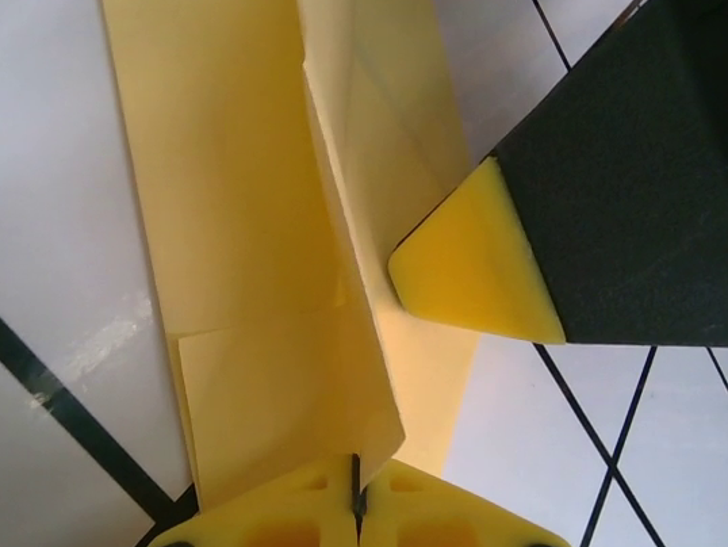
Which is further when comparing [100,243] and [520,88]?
[520,88]

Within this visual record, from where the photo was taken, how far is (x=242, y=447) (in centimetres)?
9.3

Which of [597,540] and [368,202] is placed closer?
[368,202]

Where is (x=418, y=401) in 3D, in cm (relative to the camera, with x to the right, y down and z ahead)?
(1.2, 2.9, 12.2)

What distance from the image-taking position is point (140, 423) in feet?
0.274

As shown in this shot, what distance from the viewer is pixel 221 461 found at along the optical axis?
90 mm

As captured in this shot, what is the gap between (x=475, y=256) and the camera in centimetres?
10.0

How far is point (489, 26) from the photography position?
175 mm

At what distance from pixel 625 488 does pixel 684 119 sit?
13.6cm

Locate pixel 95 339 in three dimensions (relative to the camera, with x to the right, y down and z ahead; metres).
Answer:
(-0.042, 0.010, 0.082)

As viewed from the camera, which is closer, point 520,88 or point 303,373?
point 303,373

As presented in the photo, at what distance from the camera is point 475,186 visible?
9.5 centimetres

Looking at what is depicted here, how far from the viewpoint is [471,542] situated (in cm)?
6.8

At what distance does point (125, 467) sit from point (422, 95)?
0.374 ft

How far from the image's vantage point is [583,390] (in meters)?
0.168

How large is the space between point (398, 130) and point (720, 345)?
8.4cm

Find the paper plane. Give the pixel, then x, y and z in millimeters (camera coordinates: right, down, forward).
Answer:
[233,164], at (-25, -21, 103)
